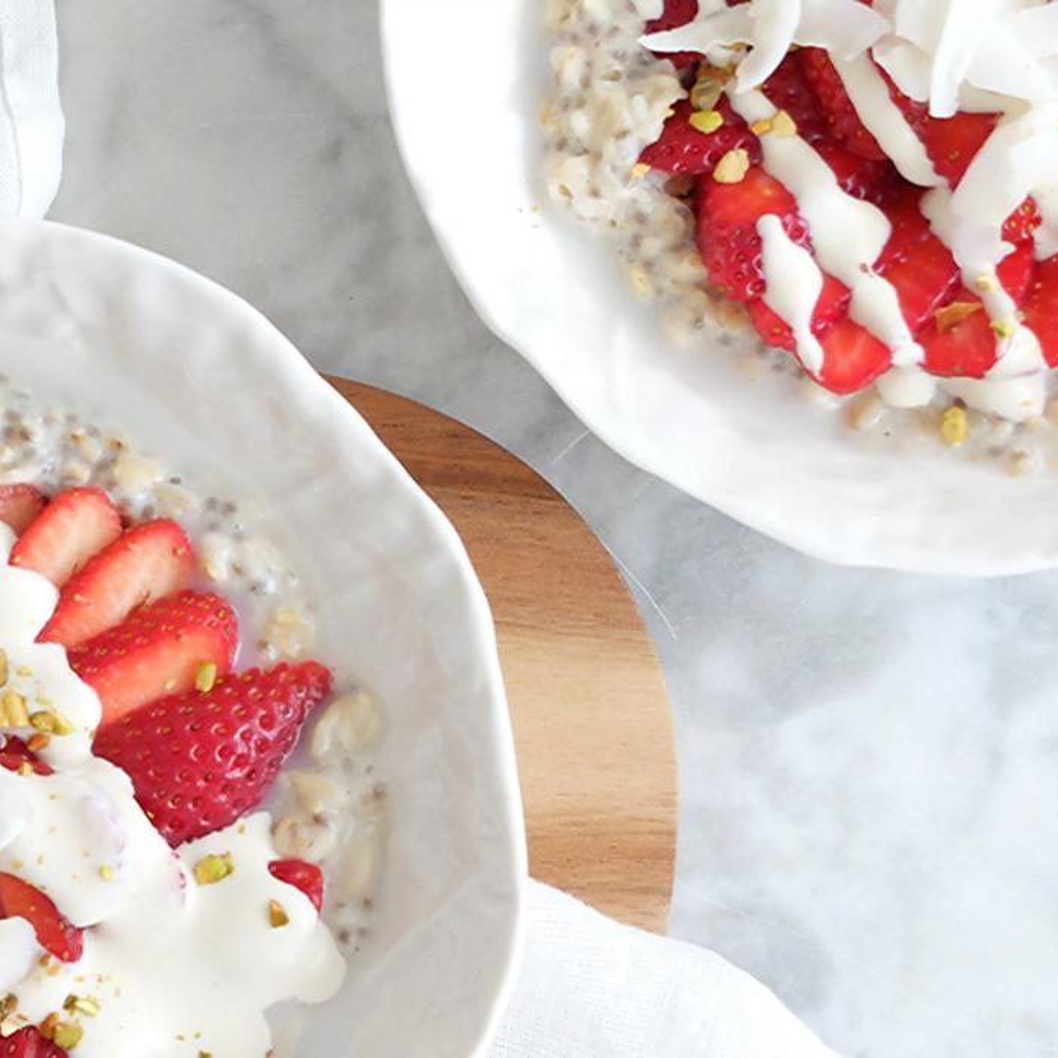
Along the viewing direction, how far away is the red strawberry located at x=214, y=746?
Somewhere near 0.445m.

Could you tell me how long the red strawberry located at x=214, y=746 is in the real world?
My estimate is 0.035m.

